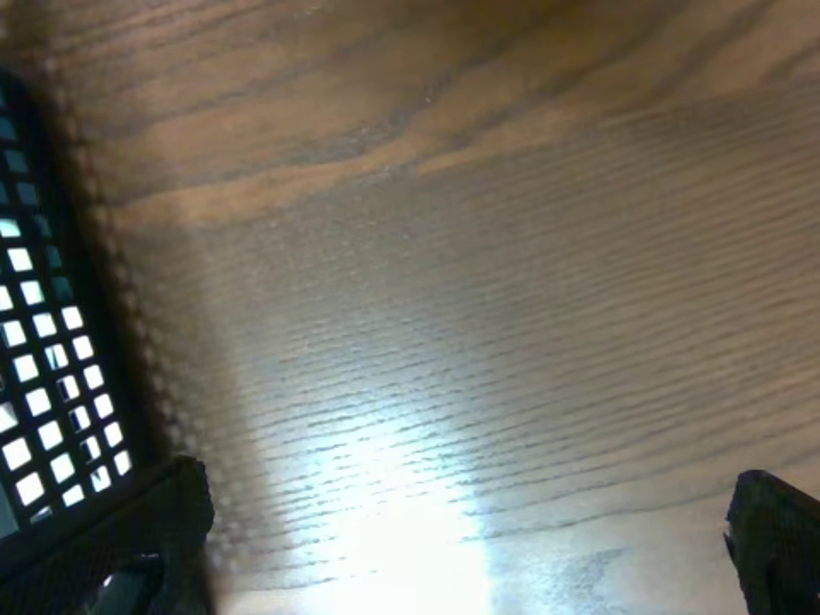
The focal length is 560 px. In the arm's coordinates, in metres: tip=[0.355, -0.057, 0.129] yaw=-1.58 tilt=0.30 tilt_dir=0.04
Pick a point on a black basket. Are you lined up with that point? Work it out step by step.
Black basket: pixel (23, 361)
Where the gripper would land: (471, 345)
Error right in the picture ≈ -0.150 m
Error up in the picture ≈ 0.003 m
Picture right, in the arm's axes = (cos(yaw), sin(yaw)) = (cos(-1.58), sin(-1.58)) = (-0.009, -1.000)
Picture up, in the arm's axes = (-sin(yaw), cos(yaw)) = (1.000, -0.009)
Move = error right * picture right + error up * picture up = -0.150 * (-0.009, -1.000) + 0.003 * (1.000, -0.009) = (0.004, 0.150) m
New position = tip + move = (0.355, -0.057) + (0.004, 0.150) = (0.359, 0.093) m
Distance to move = sqrt(0.004^2 + 0.150^2) = 0.150 m
Lined up (within 0.02 m)? 0.150 >= 0.02, so no
